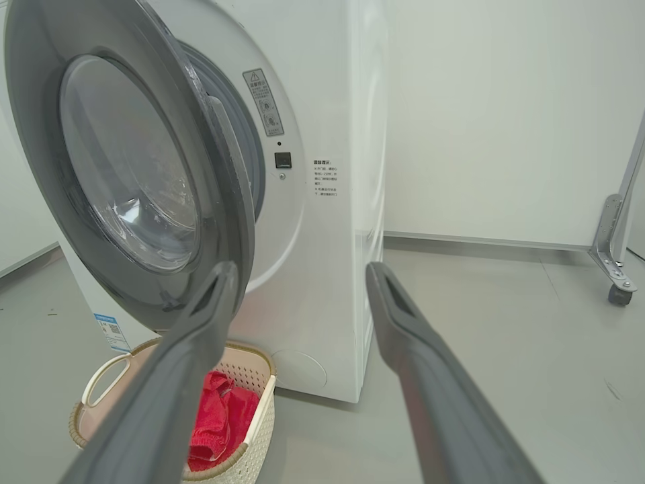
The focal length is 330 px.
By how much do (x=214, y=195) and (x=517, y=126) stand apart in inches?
34.19

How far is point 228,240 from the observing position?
0.31 meters

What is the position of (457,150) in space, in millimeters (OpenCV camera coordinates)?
(361, -247, 941)

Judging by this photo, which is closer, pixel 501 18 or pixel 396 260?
pixel 501 18

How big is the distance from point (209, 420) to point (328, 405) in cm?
22.5

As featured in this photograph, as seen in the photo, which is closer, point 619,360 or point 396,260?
point 619,360

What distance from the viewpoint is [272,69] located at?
1.204 feet

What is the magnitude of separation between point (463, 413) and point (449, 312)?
0.85 meters

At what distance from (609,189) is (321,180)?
0.89 metres

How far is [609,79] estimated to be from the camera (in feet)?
2.59

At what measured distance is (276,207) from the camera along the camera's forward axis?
1.493 feet

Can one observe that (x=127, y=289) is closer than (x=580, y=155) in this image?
Yes

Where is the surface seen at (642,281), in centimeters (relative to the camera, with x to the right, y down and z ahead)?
(82.9, 10.4, 92.1)

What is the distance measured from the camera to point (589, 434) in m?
0.56

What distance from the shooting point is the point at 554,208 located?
95.9 centimetres

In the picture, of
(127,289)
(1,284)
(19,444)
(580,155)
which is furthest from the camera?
(1,284)

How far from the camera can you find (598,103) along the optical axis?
0.82m

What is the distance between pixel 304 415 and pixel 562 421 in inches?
17.22

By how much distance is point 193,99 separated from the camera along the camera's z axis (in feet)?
0.80

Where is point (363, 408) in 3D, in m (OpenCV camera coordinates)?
(0.072, 0.302, 0.615)

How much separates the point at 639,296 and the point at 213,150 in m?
1.08

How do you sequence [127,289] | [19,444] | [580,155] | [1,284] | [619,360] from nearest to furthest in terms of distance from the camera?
[127,289]
[19,444]
[619,360]
[580,155]
[1,284]

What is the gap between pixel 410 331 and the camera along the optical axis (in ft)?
0.27
